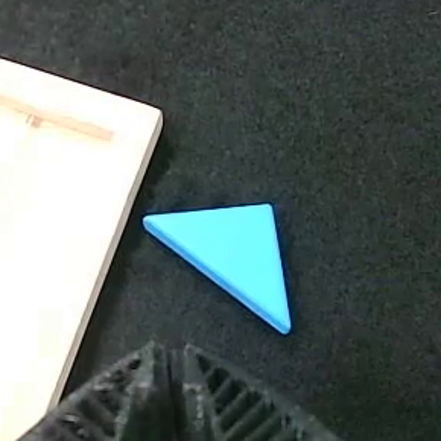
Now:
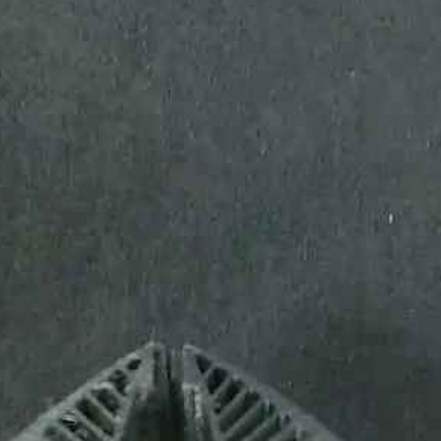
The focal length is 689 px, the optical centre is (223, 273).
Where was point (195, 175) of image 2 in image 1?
out of view
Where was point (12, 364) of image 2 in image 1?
[309, 387]
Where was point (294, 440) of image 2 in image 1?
on the gripper
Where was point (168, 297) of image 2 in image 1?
out of view
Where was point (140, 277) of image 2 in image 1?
out of view
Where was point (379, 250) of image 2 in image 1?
out of view
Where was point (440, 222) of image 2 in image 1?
out of view
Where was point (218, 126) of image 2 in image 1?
out of view
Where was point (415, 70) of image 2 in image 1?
out of view
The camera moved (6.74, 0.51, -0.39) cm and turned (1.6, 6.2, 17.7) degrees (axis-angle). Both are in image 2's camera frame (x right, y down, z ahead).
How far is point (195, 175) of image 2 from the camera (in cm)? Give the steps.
Same point in image 1: out of view, so can't triangulate
Depth by eye ≈ 20.3 cm
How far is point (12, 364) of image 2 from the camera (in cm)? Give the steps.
Same point in image 1: (309, 387)
Lens distortion: small
Corrected for the turn = (309, 387) rotated by (-1.6, -6.2, -17.7) degrees = (269, 385)
Disparity in x = 269 - 12 = 257 px
Pixels from centre = 269 - 223 = 46 px
Depth = (focal length × move right - pixels from centre × move ahead) / disparity = (689 × 6.74 - 46 × (-0.39)) / 257 = (4643.86 - (-17.94)) / 257 = 4661.8 / 257 = 18.1 cm
